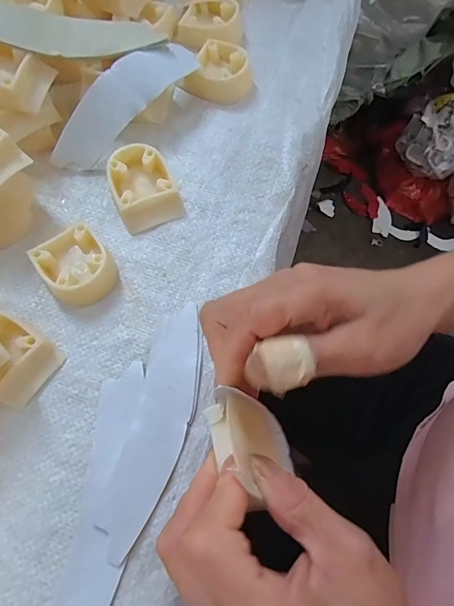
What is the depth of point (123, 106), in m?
0.292
